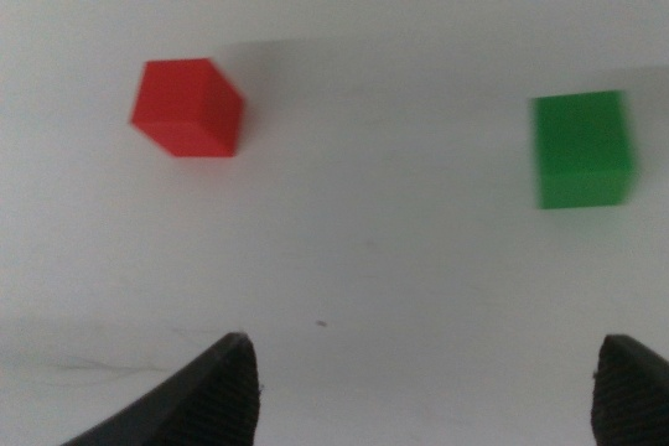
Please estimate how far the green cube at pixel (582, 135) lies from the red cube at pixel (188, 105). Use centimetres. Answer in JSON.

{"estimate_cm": 24.7}

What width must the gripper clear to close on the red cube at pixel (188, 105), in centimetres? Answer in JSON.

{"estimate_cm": 7.3}

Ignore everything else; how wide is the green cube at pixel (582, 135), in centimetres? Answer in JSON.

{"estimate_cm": 5.0}

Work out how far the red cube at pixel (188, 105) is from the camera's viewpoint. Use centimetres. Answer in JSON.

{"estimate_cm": 36.8}

